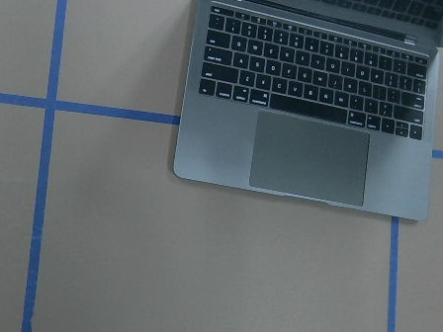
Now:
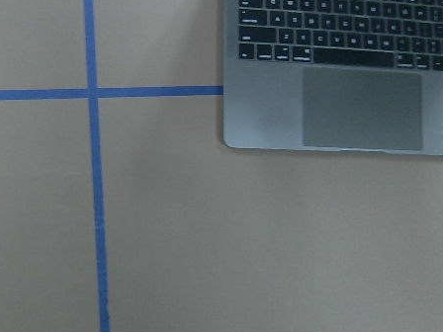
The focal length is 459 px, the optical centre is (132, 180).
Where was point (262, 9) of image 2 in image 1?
[228, 49]
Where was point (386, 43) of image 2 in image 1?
[340, 100]
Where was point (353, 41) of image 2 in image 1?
[310, 92]
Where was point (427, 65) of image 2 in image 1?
[377, 126]
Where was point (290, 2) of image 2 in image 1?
[255, 47]
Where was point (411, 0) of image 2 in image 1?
[370, 63]
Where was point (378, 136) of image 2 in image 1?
[322, 187]
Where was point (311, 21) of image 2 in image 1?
[273, 68]
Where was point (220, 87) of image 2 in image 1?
[177, 117]
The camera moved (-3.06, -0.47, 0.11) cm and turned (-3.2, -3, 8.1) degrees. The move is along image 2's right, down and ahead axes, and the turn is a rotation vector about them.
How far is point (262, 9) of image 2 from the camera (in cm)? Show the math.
In image 1: (228, 49)
Lens distortion: small
With the camera's turn undone = (228, 49) rotated by (3.2, 3, -8.1) degrees = (233, 5)
Disparity in x = 233 - 262 = -29 px
Pixels from centre = 233 - 132 = 101 px
Depth = (focal length × move right - pixels from centre × move ahead) / disparity = (459 × (-3.06) - 101 × 0.11) / (-29) = (-1404.54 - 11.11) / (-29) = -1415.65 / (-29) = 48.8 cm
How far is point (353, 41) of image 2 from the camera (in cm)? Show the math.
In image 1: (310, 92)
Lens distortion: small
With the camera's turn undone = (310, 92) rotated by (3.2, 3, -8.1) degrees = (324, 36)
Disparity in x = 324 - 353 = -29 px
Pixels from centre = 324 - 132 = 192 px
Depth = (focal length × move right - pixels from centre × move ahead) / disparity = (459 × (-3.06) - 192 × 0.11) / (-29) = (-1404.54 - 21.12) / (-29) = -1425.66 / (-29) = 49.2 cm
